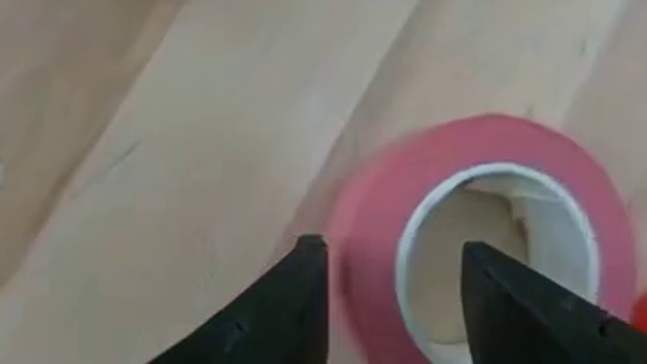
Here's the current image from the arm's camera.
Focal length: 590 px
Of the two, pixel [240, 341] and pixel [220, 296], which is closest to the camera?
=> pixel [240, 341]
Would you say the pink-red tape roll located at [381, 252] lies more than 3.1 inches from where the camera is? Yes or no? It may not be in the frame, in which case answer 'unknown'.
=> yes
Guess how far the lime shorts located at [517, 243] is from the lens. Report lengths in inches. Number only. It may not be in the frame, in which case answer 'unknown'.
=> unknown
